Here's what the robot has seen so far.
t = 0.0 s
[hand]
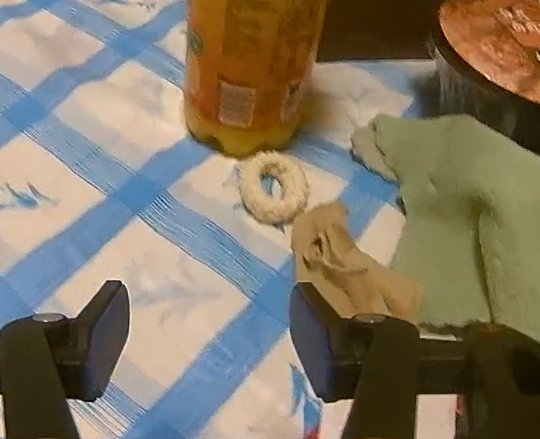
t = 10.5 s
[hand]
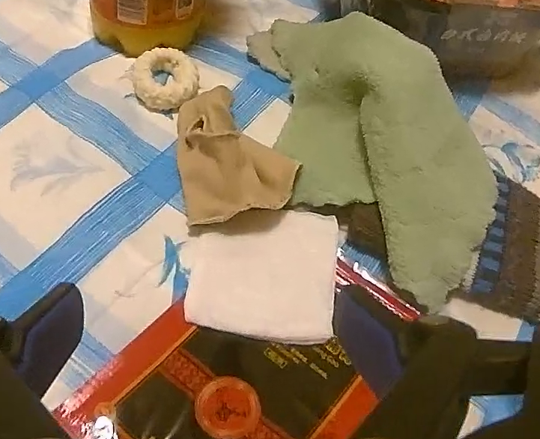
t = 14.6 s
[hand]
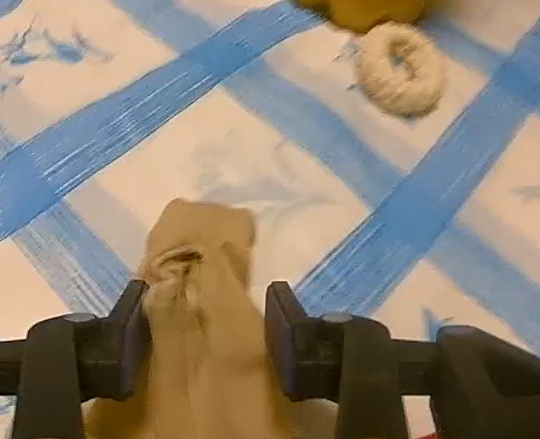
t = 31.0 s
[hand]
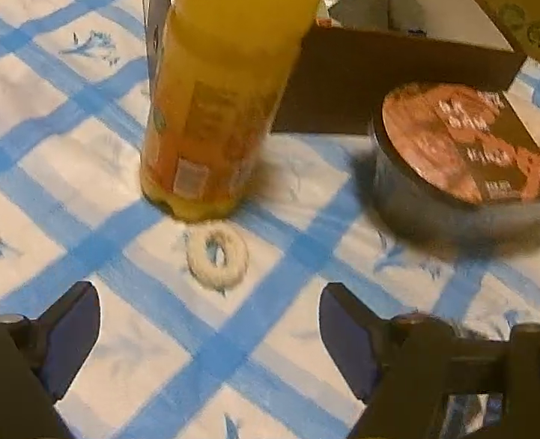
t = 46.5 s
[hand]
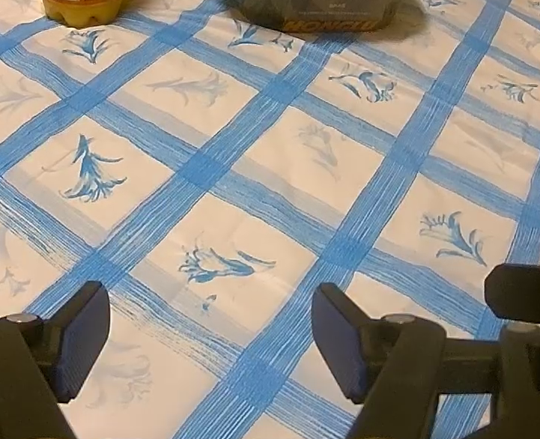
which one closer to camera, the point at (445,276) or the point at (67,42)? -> The point at (445,276).
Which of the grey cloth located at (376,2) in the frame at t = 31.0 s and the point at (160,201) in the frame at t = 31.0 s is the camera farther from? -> The grey cloth located at (376,2) in the frame at t = 31.0 s.
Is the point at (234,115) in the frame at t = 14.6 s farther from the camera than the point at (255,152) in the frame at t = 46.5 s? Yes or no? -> No.
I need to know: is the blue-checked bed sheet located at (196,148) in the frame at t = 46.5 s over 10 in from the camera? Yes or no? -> Yes.
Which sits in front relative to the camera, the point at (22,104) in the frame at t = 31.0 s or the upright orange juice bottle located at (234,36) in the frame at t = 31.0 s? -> The upright orange juice bottle located at (234,36) in the frame at t = 31.0 s.
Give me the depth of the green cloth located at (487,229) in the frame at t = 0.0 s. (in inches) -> 11.8 in.
